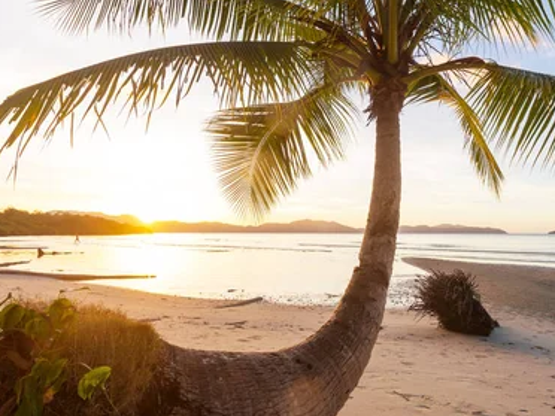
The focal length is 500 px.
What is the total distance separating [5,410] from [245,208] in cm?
503

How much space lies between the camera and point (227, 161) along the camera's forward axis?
628cm

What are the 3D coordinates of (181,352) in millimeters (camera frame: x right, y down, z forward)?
(-430, 655, 2344)

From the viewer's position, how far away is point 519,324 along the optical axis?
29.4 feet

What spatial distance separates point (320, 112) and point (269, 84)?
6.89 ft

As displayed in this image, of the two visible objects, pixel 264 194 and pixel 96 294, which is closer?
pixel 264 194

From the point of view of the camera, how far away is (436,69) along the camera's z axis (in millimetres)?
3792

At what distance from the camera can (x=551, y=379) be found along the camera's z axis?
4.99 metres

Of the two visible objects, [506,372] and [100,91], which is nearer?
[100,91]

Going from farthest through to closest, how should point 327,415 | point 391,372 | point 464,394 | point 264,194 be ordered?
point 264,194 > point 391,372 > point 464,394 > point 327,415

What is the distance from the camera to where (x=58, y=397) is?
1887 millimetres

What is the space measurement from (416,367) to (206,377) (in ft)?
11.5

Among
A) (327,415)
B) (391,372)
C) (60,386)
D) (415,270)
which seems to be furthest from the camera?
(415,270)

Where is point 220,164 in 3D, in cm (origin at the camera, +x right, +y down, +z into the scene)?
(-70, -55, 635)

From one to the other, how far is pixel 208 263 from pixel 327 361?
24.8 metres

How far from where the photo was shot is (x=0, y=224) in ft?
252

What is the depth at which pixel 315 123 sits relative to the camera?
5.58 meters

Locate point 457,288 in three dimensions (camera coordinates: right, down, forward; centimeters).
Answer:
(279, 124, 755)

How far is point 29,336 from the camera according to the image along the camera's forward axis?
1893mm

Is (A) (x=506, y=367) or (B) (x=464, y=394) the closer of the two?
(B) (x=464, y=394)

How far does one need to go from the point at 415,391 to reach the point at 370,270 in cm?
165

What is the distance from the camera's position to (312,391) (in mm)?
2644

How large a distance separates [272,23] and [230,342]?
398cm
